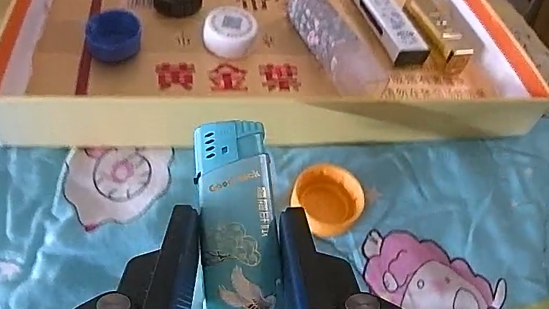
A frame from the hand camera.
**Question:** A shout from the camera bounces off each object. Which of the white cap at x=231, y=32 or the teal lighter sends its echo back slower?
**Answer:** the white cap

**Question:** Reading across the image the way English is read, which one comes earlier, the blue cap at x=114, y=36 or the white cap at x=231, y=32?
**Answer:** the blue cap

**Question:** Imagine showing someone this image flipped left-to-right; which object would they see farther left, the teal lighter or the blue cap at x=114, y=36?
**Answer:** the teal lighter

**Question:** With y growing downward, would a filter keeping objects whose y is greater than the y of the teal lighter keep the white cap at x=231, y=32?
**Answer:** no

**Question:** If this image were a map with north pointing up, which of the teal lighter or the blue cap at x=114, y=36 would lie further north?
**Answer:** the blue cap

